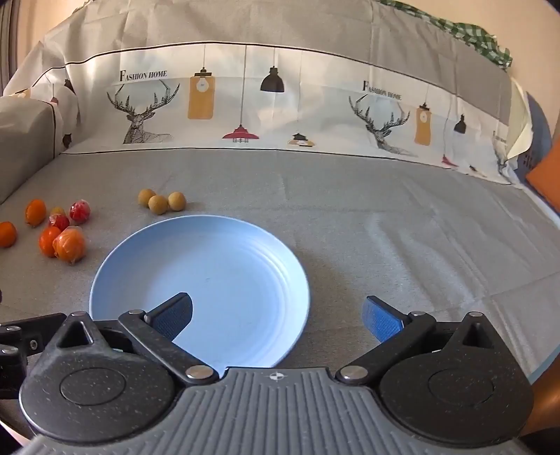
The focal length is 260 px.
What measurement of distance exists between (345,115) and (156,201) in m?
0.514

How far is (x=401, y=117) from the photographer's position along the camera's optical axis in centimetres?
62.5

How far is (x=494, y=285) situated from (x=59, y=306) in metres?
0.555

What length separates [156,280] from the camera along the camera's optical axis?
0.793 feet

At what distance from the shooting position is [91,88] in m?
0.462

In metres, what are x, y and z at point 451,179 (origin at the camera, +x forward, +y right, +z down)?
(0.565, 0.454, -0.143)

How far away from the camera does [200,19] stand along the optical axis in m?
0.452

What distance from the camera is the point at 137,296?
22.2 cm

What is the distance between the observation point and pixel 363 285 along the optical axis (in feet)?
0.895

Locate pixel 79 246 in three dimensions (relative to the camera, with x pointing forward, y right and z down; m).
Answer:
(0.236, -0.223, 0.013)

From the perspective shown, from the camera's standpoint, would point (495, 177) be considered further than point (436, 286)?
Yes

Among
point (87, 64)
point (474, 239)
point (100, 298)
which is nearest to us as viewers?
point (100, 298)

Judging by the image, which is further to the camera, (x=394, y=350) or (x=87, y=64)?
(x=87, y=64)

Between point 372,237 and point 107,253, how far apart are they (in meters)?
0.340

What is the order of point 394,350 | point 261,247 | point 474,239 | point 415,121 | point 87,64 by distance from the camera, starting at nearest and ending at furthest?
point 394,350
point 261,247
point 474,239
point 87,64
point 415,121

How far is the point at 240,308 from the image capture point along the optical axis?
23.1 centimetres

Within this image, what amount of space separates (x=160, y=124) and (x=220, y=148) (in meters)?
0.185

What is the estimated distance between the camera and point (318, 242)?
1.063 ft

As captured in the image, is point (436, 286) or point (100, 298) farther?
point (436, 286)

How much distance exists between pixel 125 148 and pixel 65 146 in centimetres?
19.3

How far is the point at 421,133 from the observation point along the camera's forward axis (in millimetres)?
650

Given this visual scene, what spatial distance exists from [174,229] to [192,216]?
2.5 centimetres

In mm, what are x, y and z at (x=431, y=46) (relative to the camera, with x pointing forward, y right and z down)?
(540, 472, -574)
